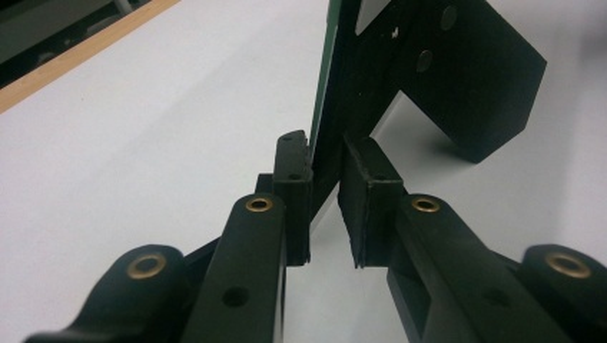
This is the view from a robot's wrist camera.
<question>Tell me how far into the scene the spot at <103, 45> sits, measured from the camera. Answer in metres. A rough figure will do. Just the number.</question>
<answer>0.38</answer>
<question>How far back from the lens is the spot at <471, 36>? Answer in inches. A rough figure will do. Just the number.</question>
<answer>6</answer>
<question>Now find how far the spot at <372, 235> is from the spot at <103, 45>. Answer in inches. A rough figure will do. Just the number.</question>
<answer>17</answer>
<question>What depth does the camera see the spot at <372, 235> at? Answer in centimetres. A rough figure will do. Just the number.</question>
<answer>9</answer>
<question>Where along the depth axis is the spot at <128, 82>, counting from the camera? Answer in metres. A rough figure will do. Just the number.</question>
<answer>0.29</answer>
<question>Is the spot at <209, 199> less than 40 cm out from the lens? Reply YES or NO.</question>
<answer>YES</answer>
